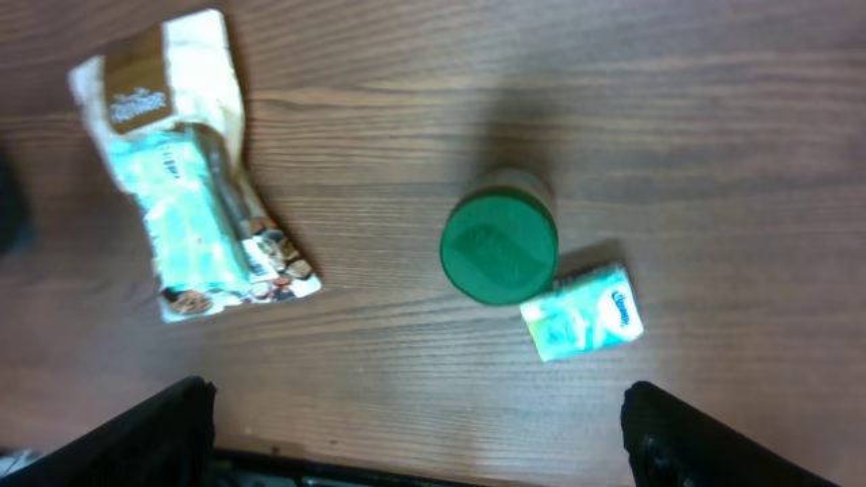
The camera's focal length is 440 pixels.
Centering the claw on the snack pouch at (x=154, y=89) means moving it 19.7 cm left and 4.1 cm up.
Projected onto the approach axis, the distance from the fingertips to the green packet at (x=582, y=318) comes to 18.3 cm.
In the pointing direction, the distance still to close between the jaws and the green-capped jar is 14.7 cm.
The lateral offset of the green packet at (x=582, y=318) from the gripper fingertips is 10.5 cm right.
